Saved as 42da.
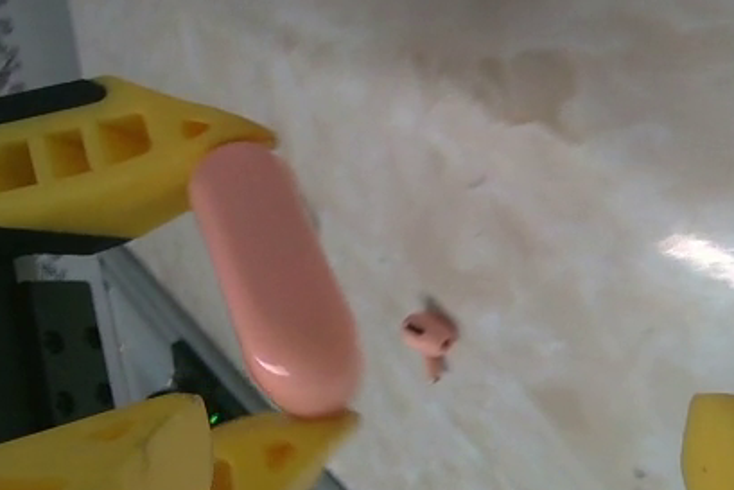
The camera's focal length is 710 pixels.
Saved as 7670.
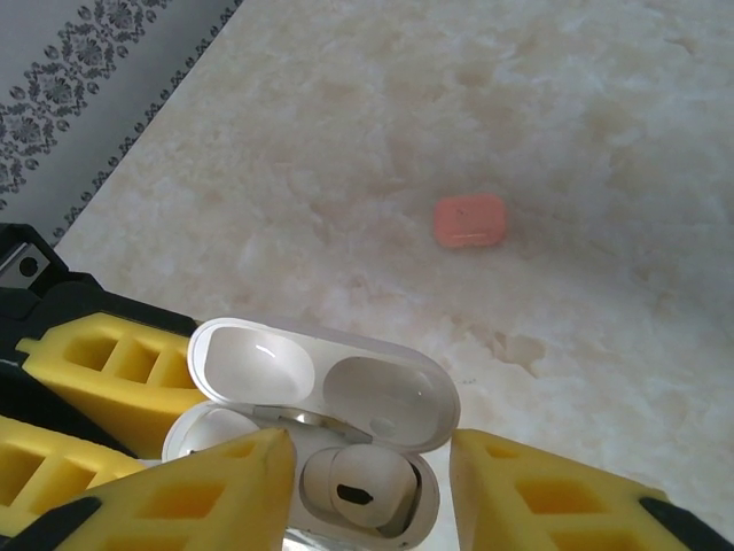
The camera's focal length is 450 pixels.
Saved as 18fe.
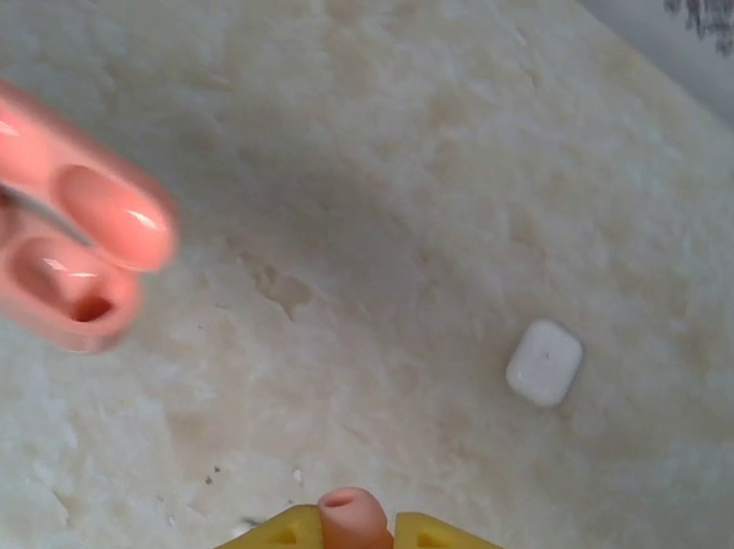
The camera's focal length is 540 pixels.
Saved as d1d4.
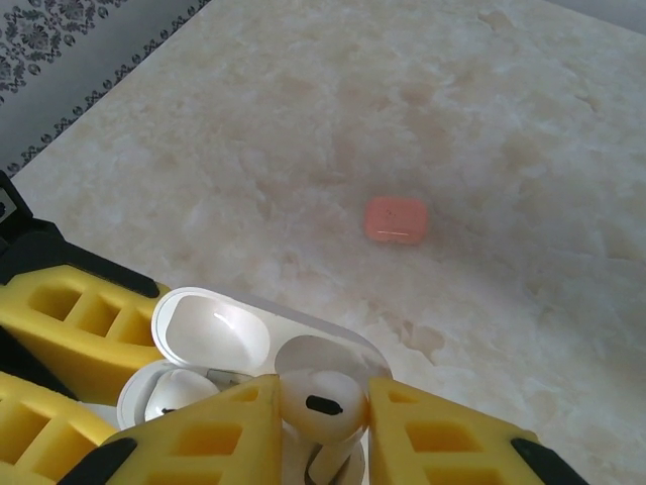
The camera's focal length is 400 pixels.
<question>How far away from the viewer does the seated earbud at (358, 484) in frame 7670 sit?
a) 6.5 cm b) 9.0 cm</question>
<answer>b)</answer>
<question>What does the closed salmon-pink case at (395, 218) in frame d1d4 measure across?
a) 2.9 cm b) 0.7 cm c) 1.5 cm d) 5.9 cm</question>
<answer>d)</answer>
